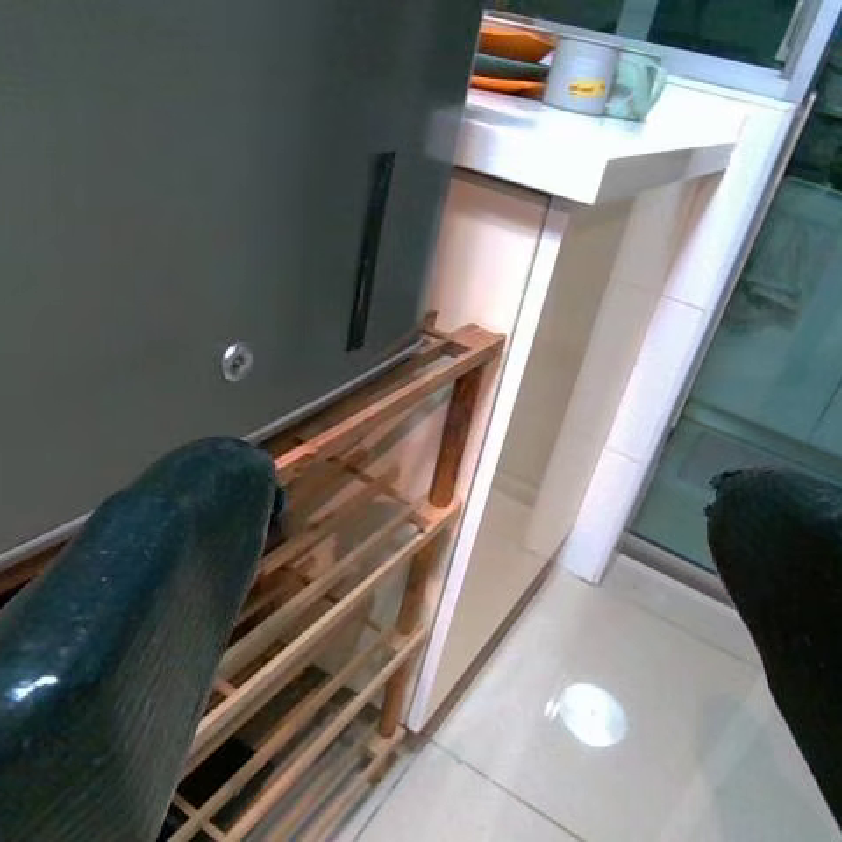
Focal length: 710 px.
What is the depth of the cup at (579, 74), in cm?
84.7
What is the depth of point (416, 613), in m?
0.77
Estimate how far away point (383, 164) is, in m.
0.39
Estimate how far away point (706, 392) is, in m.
1.22
